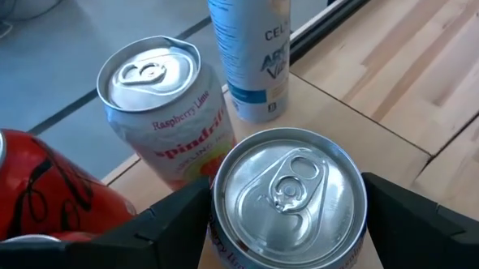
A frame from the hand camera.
(1) Is it wrong to say the red can at pixel (57,200) isn't to the left of the silver-topped can at pixel (287,220)?
Solution: yes
(2) Turn the picture a quarter turn counterclockwise: would the silver-topped can at pixel (287,220) be below or above the red can at pixel (57,200)?
Solution: above
(3) If the camera may only move in a straight line, which of the white can at pixel (249,16) or the silver-topped can at pixel (287,220) is the shorter trip to bump?
Solution: the silver-topped can
(4) Would the silver-topped can at pixel (287,220) need a longer hook than the white can at pixel (249,16) to pull it in to the camera?
Solution: no
(5) If you slide a sheet of paper up over the printed photo from its bottom edge, which of the red can at pixel (57,200) or the white can at pixel (249,16) gets hidden first?
Solution: the red can
